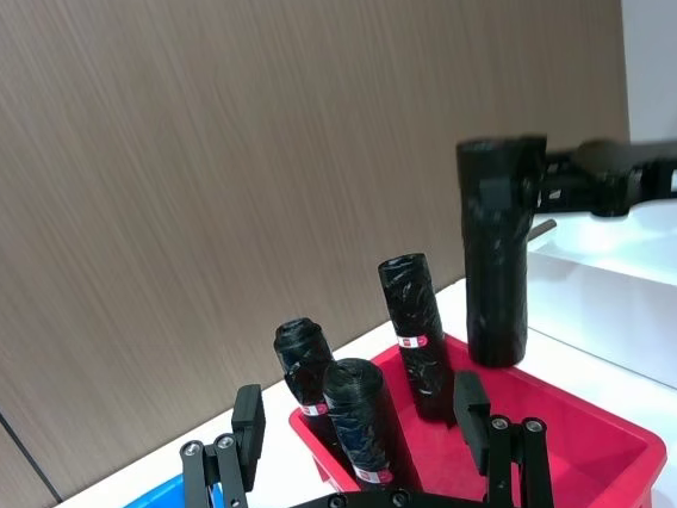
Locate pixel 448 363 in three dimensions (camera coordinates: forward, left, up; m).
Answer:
(0.456, -0.106, -0.105)

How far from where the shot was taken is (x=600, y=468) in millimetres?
348

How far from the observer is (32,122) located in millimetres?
437

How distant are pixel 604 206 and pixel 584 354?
29.5 cm

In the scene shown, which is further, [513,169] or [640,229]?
[640,229]

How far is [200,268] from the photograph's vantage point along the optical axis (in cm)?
53.8

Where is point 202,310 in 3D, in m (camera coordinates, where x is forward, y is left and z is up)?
(0.549, 0.159, -0.066)

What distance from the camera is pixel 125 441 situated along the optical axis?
539 mm

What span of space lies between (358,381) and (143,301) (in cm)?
31.8

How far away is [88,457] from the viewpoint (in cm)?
52.3

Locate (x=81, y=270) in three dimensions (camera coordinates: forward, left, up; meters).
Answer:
(0.482, 0.265, -0.017)

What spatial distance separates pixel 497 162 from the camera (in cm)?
27.1

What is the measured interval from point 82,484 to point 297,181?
41.9 centimetres

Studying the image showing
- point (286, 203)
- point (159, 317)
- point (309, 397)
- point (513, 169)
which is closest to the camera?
point (513, 169)

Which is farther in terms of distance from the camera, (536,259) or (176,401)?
(176,401)

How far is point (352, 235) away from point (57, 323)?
350 mm

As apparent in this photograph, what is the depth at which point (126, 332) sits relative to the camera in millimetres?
515

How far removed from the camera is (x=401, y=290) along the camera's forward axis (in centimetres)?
42.0

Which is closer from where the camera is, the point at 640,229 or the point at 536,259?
the point at 536,259

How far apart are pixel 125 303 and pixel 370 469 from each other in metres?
0.33

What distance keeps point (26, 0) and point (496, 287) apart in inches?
18.60

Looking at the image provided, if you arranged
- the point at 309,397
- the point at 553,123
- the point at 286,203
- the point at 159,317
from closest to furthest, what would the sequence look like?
1. the point at 309,397
2. the point at 159,317
3. the point at 286,203
4. the point at 553,123

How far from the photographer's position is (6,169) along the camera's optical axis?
1.429 feet
